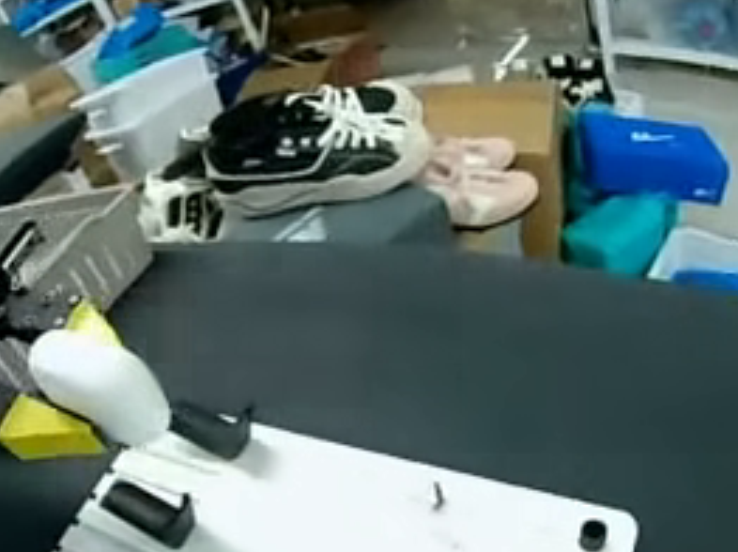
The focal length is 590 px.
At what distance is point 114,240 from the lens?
0.51 metres

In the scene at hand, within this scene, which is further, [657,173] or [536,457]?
[657,173]

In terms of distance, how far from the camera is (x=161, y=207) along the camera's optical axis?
96.6 cm

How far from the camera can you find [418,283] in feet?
1.38

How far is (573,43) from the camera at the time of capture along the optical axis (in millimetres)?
3156

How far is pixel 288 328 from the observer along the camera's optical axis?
1.358ft

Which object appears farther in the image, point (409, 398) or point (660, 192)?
point (660, 192)

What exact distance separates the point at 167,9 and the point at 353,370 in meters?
3.87

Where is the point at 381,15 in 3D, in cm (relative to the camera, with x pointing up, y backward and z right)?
(214.7, -452.7, 15.6)

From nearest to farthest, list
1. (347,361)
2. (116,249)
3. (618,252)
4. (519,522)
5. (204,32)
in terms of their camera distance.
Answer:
(519,522)
(347,361)
(116,249)
(618,252)
(204,32)

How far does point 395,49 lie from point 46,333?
147.79 inches

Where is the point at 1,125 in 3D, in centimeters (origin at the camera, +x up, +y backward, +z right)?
(72.3, -208.1, -145.2)

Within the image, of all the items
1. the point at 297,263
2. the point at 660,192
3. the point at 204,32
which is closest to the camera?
the point at 297,263

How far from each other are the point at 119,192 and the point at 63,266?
103mm

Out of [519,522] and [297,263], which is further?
[297,263]

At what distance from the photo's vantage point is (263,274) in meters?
0.48

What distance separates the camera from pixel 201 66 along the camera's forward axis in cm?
186.0

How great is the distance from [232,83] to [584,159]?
2.07 m

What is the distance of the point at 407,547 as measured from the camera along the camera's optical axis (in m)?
0.25

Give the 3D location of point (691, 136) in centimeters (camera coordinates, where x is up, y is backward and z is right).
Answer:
(37.1, -122.9, 74.6)

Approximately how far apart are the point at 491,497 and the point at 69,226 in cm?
52.6

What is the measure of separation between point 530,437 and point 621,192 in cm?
109.9

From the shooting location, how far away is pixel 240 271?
493 mm
